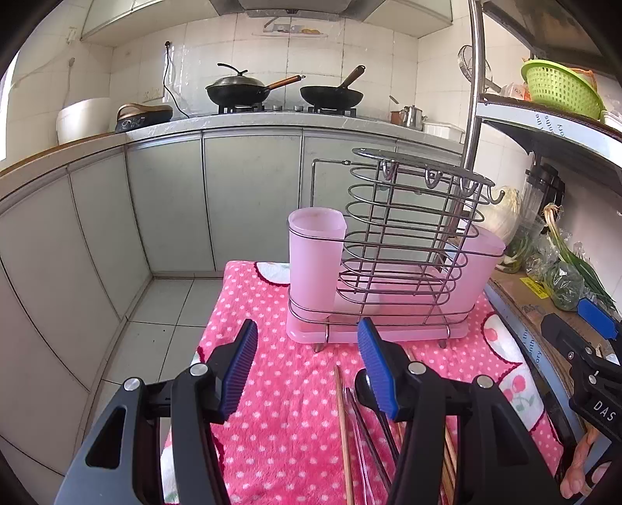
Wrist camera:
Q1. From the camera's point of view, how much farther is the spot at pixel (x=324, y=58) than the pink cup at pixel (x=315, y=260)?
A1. 80.2 cm.

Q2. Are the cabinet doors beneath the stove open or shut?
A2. Shut

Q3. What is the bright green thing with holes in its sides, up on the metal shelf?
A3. A plastic basket

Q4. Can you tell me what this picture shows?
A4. A kitchen where black gripper jaws with blue pads face a metal dish rack on a pink polka-dot cloth, with utensils in front and pans on a stove behind.

